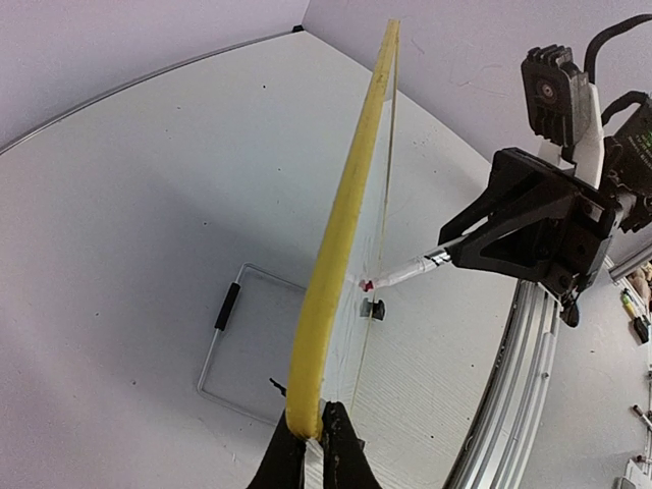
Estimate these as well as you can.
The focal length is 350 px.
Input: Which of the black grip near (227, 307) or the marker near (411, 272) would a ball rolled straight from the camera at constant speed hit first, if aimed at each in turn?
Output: the marker
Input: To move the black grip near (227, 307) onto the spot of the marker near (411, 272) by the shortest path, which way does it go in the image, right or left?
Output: right
